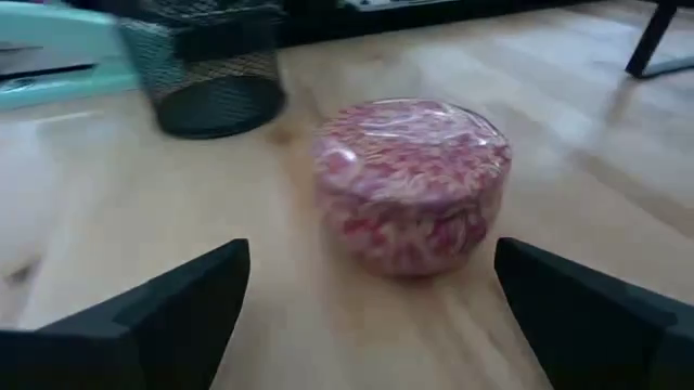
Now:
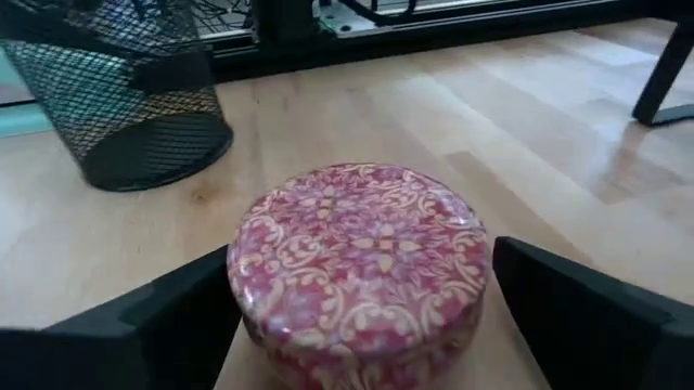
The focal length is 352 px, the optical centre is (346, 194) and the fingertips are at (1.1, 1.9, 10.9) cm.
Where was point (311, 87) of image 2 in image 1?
[341, 54]
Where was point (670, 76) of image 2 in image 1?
[656, 39]
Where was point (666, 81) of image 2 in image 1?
[652, 44]
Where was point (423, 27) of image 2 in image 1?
[436, 2]
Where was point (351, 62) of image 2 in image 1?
[370, 34]
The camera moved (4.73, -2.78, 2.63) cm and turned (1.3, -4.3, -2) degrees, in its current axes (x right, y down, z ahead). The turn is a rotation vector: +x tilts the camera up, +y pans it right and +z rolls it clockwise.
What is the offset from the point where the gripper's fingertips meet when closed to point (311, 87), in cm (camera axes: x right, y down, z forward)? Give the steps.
Match in image 1: (341, 54)
Lens distortion: small
Without the rotation = (341, 54) rotated by (-1.3, 4.3, 2) degrees = (372, 63)
Shift in x = 372 - 311 = 61 px
Pixels from centre = 372 - 346 = 26 px
Depth = (focal length × move right - pixels from centre × move ahead) / shift = (352 × 4.73 - 26 × 2.63) / 61 = (1664.96 - 68.38) / 61 = 1596.58 / 61 = 26.2 cm
Right of the camera = (x - centre x) × depth / focal length = (311 - 346) × 26.2 / 352 = -2.6 cm
Down from the camera = (y - centre y) × depth / focal length = (87 - 194) × 26.2 / 352 = -8.0 cm
From the fingertips = (right, down, depth) - fingertips = (-2.6, -8.0, 26.2) - (1.1, 1.9, 10.9) = (-3.7, -9.9, 15.3) cm
Between the fingers? no
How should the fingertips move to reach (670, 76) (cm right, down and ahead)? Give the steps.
Match in image 1: (656, 39)
Lens distortion: small
Without the rotation = (656, 39) rotated by (-1.3, 4.3, 2) degrees = (708, 49)
Shift in x = 708 - 670 = 38 px
Pixels from centre = 708 - 346 = 362 px
Depth = (focal length × move right - pixels from centre × move ahead) / shift = (352 × 4.73 - 362 × 2.63) / 38 = (1664.96 - 952.06) / 38 = 712.9 / 38 = 18.8 cm
Right of the camera ≈ 17.5 cm
Down from the camera ≈ -6.4 cm
From the fingertips = (right, down, depth) - fingertips = (17.5, -6.4, 18.8) - (1.1, 1.9, 10.9) = (16.4, -8.3, 7.9) cm
Between the fingers? no
